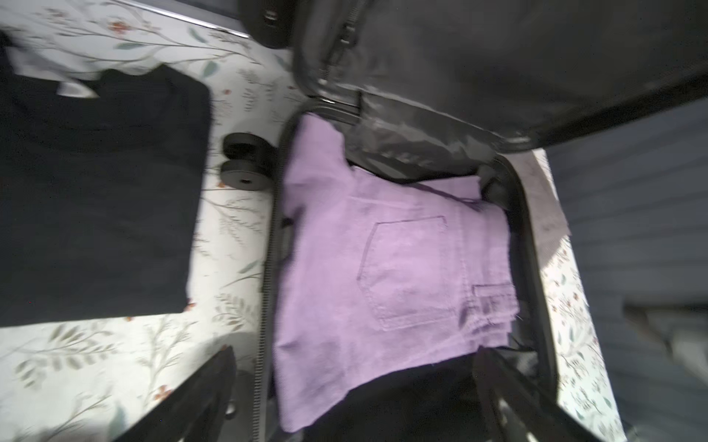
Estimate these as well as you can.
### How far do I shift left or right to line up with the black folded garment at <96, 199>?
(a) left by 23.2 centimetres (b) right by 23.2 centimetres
a

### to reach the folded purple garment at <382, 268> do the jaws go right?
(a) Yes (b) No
a

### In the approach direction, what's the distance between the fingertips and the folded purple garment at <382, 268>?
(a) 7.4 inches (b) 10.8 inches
a

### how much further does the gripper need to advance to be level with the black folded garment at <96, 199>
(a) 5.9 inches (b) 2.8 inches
a

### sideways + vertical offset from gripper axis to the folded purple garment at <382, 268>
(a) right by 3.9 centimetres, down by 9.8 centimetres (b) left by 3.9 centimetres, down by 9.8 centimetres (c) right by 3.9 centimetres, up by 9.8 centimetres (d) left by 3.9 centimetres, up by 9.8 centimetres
a

